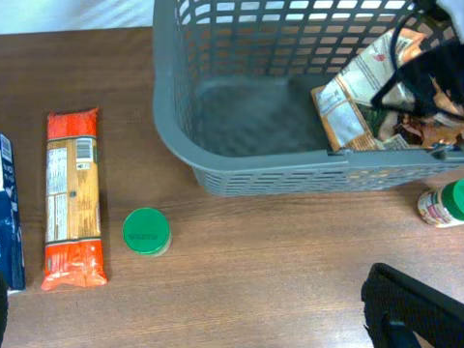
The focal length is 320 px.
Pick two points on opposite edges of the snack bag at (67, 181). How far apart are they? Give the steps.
Actual span ≈ 29.4 cm
Endpoints: (64, 114), (74, 285)
Apparent span = sqrt((74 - 64)^2 + (285 - 114)^2) = 171 px
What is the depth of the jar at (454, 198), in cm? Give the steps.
Actual span ≈ 6.4 cm
Endpoints: (451, 183), (461, 223)
Apparent span = sqrt((461 - 451)^2 + (223 - 183)^2) = 41 px
Distance = focal length * actual span / apparent span = 320 * 6.4 / 41 = 50.0 cm
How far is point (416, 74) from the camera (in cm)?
32.3
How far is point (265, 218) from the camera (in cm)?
54.3
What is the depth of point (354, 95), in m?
0.494
